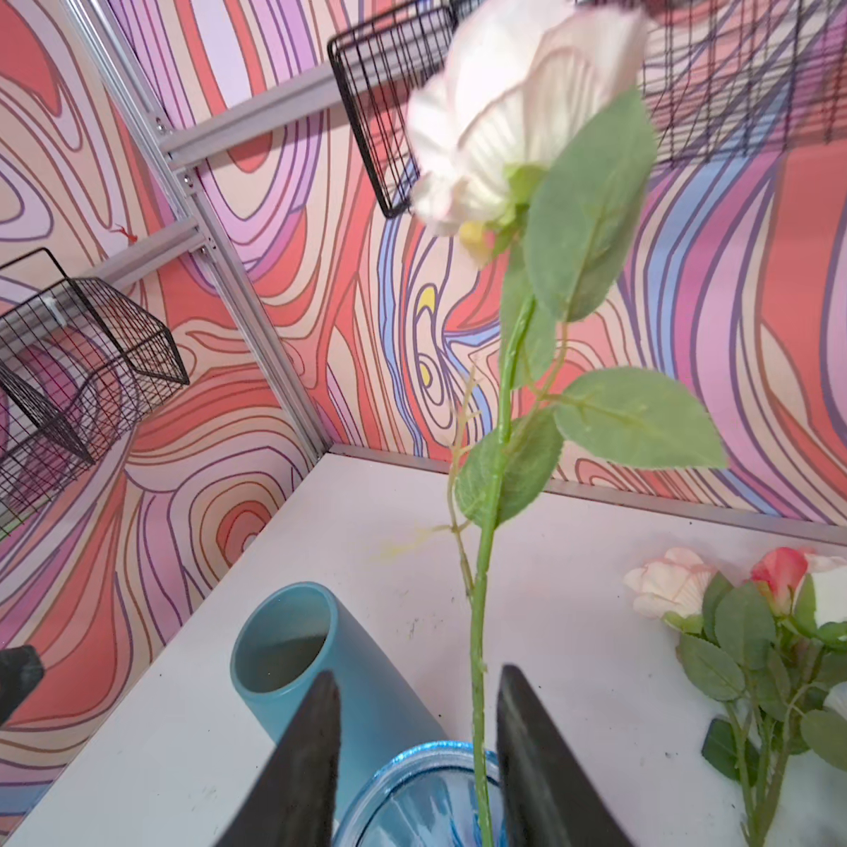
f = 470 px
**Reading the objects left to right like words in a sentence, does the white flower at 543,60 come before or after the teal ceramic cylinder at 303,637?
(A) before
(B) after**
(B) after

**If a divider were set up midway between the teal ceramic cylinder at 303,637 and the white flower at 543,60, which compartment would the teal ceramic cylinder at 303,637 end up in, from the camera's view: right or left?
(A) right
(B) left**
(B) left

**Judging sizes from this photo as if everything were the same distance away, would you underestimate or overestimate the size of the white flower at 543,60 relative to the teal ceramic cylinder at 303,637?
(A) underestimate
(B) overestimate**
(B) overestimate

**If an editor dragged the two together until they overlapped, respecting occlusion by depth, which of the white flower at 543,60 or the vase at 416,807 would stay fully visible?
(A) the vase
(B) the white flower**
(B) the white flower

